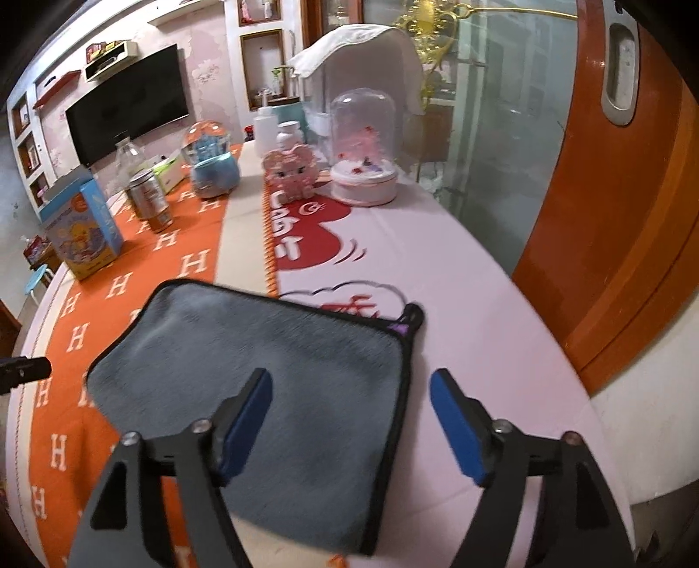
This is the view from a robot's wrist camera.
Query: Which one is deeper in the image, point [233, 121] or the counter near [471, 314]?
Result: point [233, 121]
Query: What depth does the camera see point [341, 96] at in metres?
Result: 0.305
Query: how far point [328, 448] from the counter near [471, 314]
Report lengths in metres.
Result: 0.181
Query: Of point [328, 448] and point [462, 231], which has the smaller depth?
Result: point [328, 448]
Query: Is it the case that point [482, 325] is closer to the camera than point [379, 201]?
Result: Yes
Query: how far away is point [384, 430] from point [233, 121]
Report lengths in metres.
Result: 2.124
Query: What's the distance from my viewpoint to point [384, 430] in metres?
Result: 0.160
